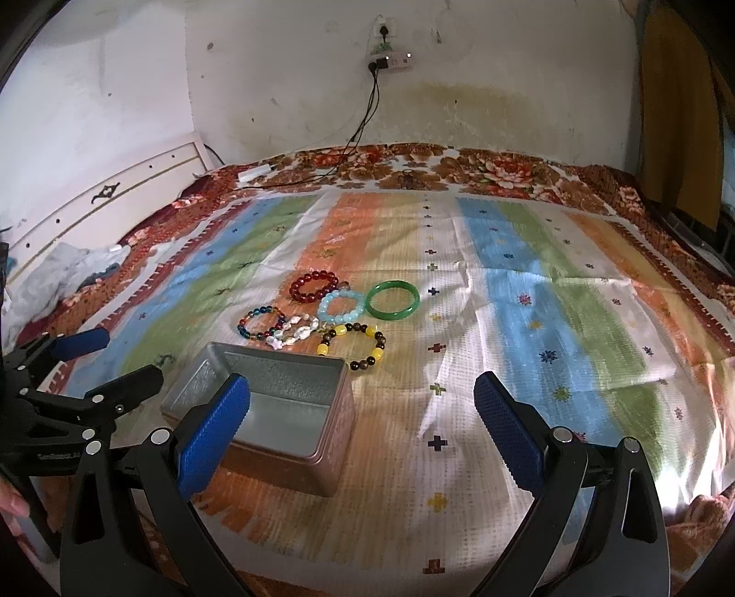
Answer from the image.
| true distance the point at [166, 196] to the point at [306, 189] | 25.7 in |
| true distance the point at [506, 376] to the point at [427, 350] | 3.6 in |
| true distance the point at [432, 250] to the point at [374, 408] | 12.6 in |
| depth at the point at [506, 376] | 10.5 in |
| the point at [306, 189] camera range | 33.2 in |
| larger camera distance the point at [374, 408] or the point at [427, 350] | The point at [427, 350] |
